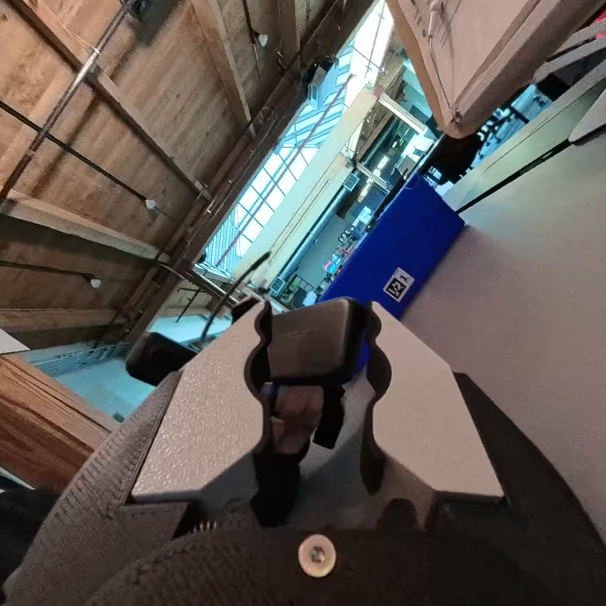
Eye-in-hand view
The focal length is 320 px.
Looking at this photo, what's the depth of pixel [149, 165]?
The camera's distance to pixel [149, 165] comes out to 4.28 m.
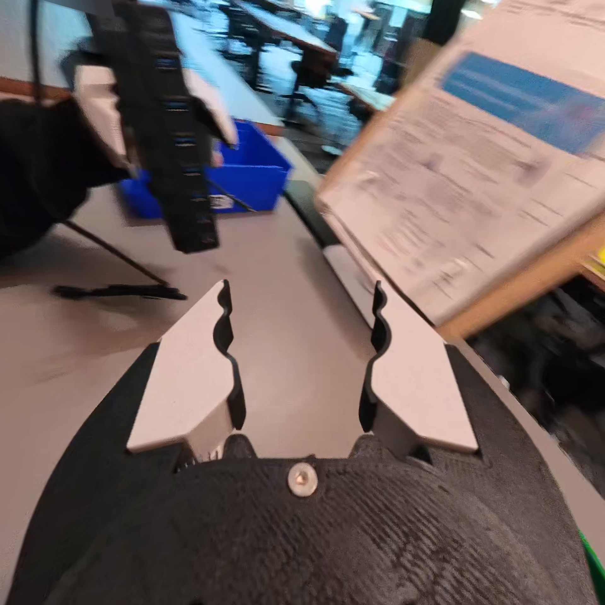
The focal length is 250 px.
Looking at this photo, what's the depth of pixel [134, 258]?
The camera's distance to pixel [134, 258] comes out to 0.38 m.
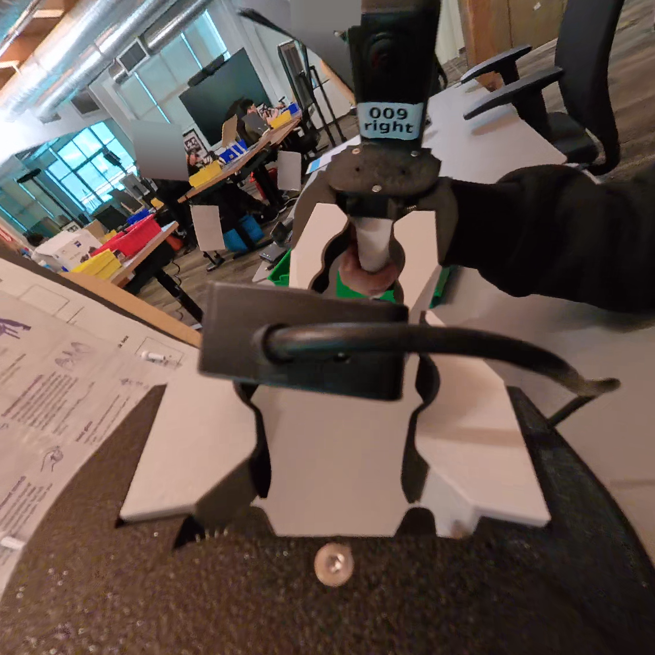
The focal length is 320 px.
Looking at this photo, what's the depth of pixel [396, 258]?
The camera's distance to pixel [396, 258] comes out to 0.20 m.
